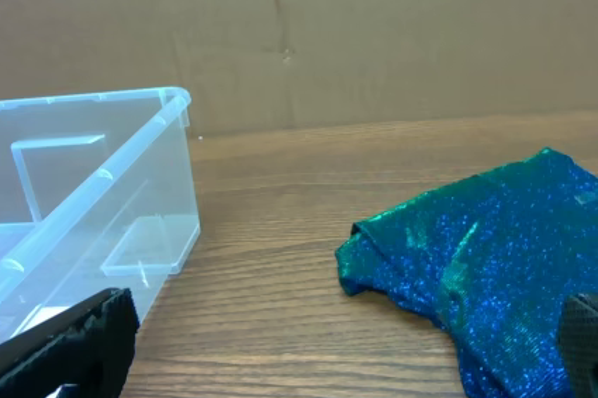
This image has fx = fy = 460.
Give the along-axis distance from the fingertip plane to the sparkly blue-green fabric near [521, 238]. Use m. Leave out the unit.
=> 0.200
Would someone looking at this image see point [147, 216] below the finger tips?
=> no
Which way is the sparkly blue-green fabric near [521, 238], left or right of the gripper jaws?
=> right
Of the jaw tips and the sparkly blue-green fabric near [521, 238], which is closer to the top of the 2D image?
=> the sparkly blue-green fabric near [521, 238]
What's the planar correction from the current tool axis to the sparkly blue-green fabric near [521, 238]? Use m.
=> 0.124 right, 0.124 down
